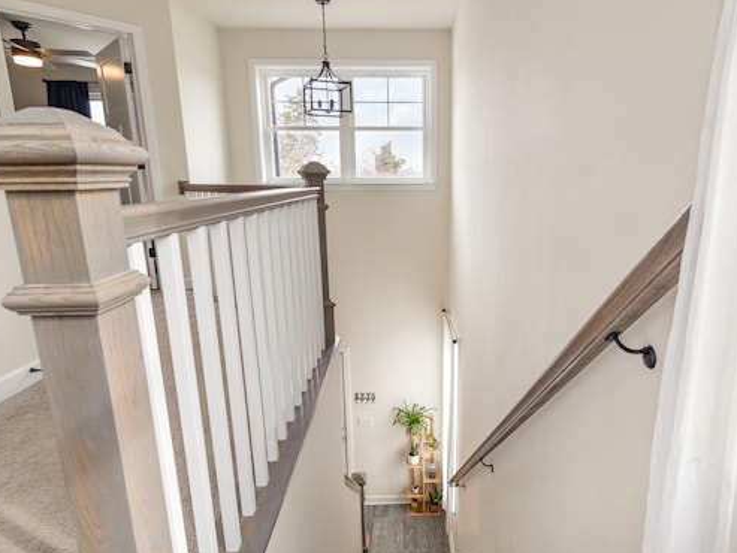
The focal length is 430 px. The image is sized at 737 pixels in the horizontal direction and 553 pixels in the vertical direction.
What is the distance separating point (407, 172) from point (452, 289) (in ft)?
4.75

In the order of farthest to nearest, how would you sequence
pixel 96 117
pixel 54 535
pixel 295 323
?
pixel 96 117 → pixel 295 323 → pixel 54 535

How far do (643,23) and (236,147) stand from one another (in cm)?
464

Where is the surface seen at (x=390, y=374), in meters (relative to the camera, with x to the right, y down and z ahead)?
(0.30, 1.23, 5.43)

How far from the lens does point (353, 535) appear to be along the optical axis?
4.11 meters

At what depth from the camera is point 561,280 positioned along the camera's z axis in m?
1.41

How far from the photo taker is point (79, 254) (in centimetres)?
62

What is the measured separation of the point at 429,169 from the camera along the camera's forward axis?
4913mm

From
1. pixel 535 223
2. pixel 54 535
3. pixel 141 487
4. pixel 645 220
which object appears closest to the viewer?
pixel 141 487

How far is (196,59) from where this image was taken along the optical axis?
4.23m

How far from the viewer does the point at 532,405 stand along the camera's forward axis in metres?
1.55

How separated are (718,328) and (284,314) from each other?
155 cm

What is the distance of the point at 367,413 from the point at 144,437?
5074 millimetres

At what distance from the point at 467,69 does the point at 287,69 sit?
7.18 ft

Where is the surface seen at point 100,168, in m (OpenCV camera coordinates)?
(-0.35, -0.14, 0.62)

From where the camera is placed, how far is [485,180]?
2.84m

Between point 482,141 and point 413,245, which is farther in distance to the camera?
point 413,245

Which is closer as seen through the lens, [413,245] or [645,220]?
[645,220]

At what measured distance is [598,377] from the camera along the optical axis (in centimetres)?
114

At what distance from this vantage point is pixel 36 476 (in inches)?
60.6

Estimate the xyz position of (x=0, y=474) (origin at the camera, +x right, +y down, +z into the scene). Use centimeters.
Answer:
(-122, 66, 158)

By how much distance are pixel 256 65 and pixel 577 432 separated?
4.81 metres

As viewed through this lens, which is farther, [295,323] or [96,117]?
[96,117]
